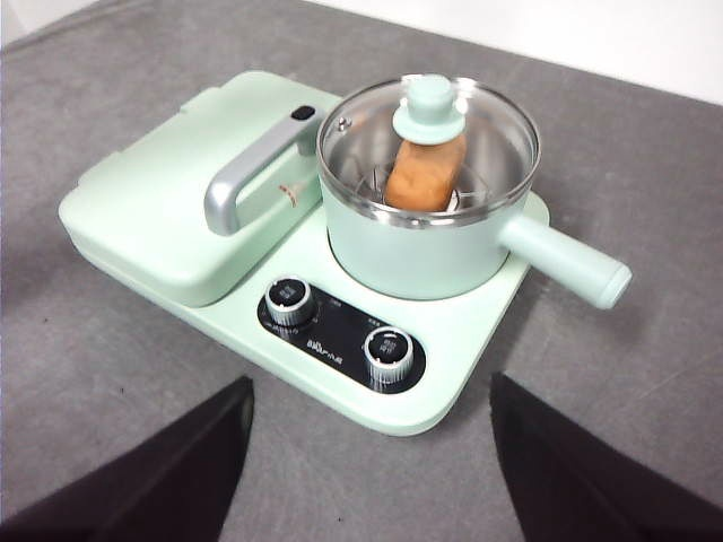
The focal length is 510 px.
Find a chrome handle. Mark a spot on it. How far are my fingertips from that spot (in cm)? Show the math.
Where the fingertips would meet: pixel (374, 391), depth ≈ 12.3 cm
Chrome handle: pixel (295, 129), depth ≈ 40.5 cm
Ahead = object depth − fingertip depth = 40.5 − 12.3 = 28.2 cm
Right of the fingertips ≈ -6.1 cm
Down from the fingertips ≈ -14.1 cm
Total distance = √(ahead² + right² + down²) = √(28.2² + (-6.1)² + (-14.1)²) = 32.1 cm
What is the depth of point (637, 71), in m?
0.65
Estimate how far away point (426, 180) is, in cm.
35.6
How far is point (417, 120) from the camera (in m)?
0.33
